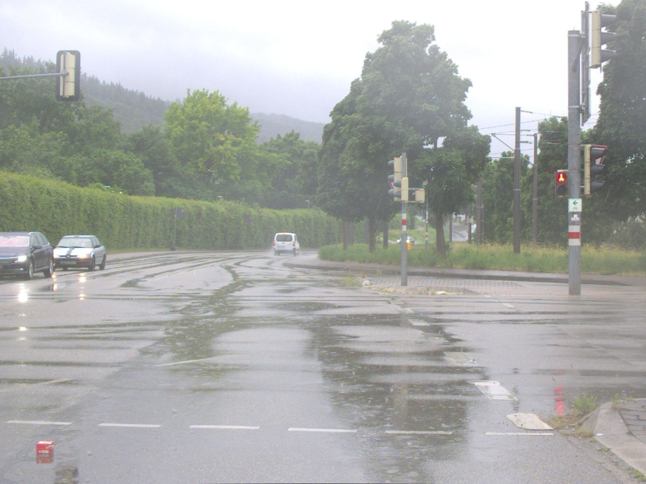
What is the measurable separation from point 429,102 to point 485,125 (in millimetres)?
4011

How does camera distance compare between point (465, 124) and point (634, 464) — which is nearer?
point (634, 464)

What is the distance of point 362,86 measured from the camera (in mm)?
64456

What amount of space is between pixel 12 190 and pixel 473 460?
53.7m

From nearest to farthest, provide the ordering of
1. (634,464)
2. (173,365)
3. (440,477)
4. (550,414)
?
1. (440,477)
2. (634,464)
3. (550,414)
4. (173,365)

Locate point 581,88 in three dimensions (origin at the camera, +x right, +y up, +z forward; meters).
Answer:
(5.91, 3.50, 31.69)

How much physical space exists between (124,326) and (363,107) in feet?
147

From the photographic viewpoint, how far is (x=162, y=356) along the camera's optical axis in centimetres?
1607

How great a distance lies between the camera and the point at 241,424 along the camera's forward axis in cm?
1051

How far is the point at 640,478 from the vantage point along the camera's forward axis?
8200 mm

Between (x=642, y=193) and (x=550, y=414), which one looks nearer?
(x=550, y=414)

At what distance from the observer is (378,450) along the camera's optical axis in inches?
365

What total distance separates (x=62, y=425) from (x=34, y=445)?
41.1 inches

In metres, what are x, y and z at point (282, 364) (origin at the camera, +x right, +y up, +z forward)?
(-0.44, -1.31, 14.98)

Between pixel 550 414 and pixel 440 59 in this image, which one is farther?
pixel 440 59

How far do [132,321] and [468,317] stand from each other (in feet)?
18.3

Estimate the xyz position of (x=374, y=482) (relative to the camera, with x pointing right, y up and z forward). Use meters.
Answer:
(0.30, -1.41, 8.17)

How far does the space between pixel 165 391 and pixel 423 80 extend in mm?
41244

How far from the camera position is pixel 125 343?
17334 mm

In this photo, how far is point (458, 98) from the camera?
52722 mm

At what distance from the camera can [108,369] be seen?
14227 millimetres

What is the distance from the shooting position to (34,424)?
10391mm

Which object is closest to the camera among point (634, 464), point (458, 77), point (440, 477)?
point (440, 477)
